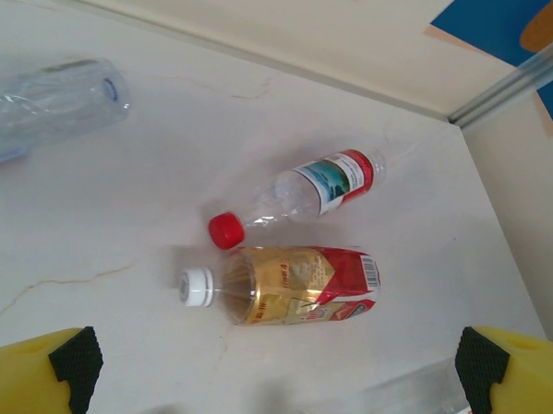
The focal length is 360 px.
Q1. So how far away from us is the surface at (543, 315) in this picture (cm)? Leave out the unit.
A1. 61.0

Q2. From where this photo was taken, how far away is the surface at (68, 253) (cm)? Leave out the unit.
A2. 27.7

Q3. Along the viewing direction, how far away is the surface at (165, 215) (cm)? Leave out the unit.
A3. 33.2

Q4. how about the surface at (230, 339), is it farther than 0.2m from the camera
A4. yes

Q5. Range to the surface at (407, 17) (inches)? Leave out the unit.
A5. 19.9

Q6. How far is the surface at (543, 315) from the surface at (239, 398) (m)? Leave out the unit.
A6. 0.572

